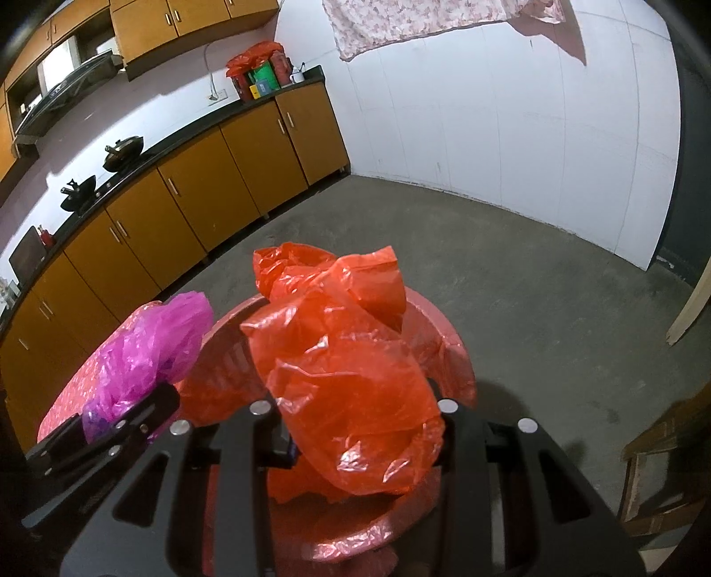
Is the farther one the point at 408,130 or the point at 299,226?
the point at 299,226

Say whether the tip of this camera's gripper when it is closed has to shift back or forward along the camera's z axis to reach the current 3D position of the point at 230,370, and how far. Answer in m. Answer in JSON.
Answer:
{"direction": "forward", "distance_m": 0.157}

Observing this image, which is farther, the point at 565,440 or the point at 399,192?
the point at 399,192

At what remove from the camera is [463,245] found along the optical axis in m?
1.024

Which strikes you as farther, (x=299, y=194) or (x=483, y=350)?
(x=299, y=194)

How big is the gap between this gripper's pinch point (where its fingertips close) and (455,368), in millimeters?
92

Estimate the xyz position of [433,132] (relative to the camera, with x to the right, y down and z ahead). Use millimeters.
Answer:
(387, -771, 1139)

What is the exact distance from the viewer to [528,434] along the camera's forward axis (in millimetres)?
61

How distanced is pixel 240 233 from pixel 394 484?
176.9 cm

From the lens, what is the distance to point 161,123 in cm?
130.1

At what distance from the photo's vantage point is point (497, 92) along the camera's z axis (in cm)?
74.7

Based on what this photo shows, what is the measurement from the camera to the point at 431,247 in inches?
41.98

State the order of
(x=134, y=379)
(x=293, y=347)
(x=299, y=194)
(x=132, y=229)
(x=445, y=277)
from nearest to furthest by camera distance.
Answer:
(x=293, y=347) < (x=134, y=379) < (x=445, y=277) < (x=132, y=229) < (x=299, y=194)

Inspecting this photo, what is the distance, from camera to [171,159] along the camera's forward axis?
110.8cm

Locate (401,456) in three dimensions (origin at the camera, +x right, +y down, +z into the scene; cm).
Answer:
(1.4, 4.8, 6.7)

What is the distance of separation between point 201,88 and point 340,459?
7.492 feet

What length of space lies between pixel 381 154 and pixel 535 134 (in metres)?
0.971

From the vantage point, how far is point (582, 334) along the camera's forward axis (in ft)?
1.936

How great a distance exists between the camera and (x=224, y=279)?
1351mm

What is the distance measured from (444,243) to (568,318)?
1.891 ft

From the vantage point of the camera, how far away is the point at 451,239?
107.2 centimetres

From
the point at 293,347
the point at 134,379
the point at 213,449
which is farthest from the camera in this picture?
the point at 134,379

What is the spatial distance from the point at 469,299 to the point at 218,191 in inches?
55.73

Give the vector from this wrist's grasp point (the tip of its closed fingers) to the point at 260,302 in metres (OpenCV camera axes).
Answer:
(-0.109, -0.023, 0.171)

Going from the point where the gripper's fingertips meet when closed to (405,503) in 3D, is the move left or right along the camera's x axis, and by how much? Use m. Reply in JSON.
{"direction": "right", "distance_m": 0.028}

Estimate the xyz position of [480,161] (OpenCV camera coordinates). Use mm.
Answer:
(573, -587, 1054)

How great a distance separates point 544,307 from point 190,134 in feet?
5.860
